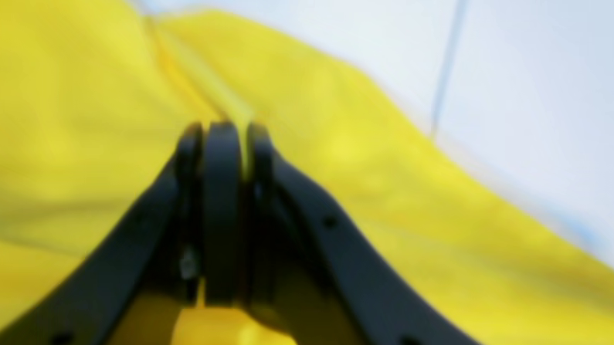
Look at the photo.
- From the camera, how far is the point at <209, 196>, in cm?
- 8.9 cm
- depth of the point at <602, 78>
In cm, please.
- 15.4 cm
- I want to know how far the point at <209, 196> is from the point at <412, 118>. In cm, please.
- 8.4 cm
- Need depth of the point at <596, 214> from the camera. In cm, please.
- 15.7 cm
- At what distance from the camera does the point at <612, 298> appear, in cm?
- 15.6 cm
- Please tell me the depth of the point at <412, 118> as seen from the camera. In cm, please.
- 14.9 cm
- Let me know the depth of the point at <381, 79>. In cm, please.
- 15.0 cm
